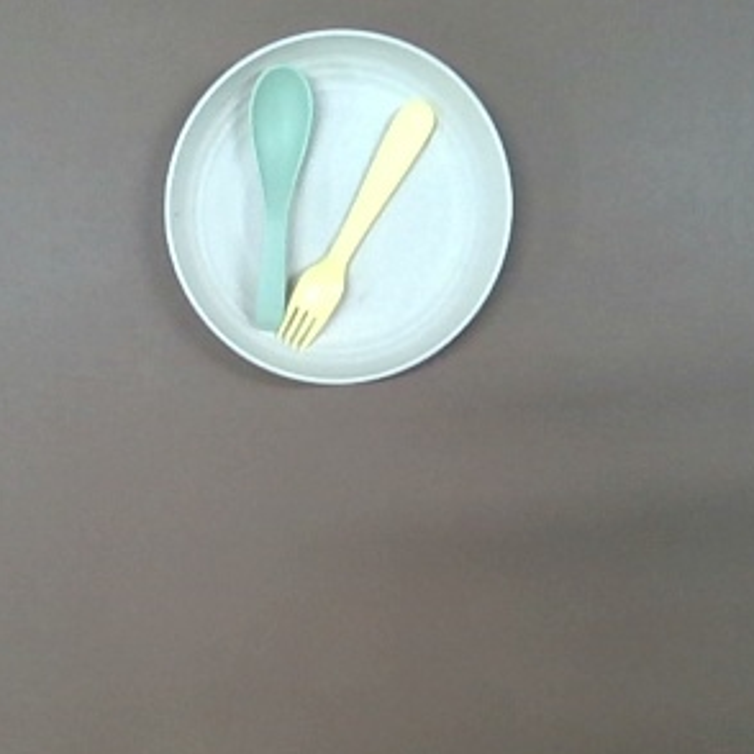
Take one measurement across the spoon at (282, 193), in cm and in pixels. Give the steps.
Real size ~ 13.4 cm
Endpoints: (282, 67), (282, 306)
Size in pixels = 306 - 67 = 239 px
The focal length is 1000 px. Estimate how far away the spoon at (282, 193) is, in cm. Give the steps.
Distance = focal length * real size / size in pixels = 1000 * 13.4 / 239 = 56.1 cm
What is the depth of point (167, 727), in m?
0.635
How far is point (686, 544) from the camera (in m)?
0.615
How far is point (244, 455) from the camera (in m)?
0.611
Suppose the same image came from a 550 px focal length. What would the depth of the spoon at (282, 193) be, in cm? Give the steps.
Distance = focal length * real size / size in pixels = 550 * 13.4 / 239 = 30.8 cm
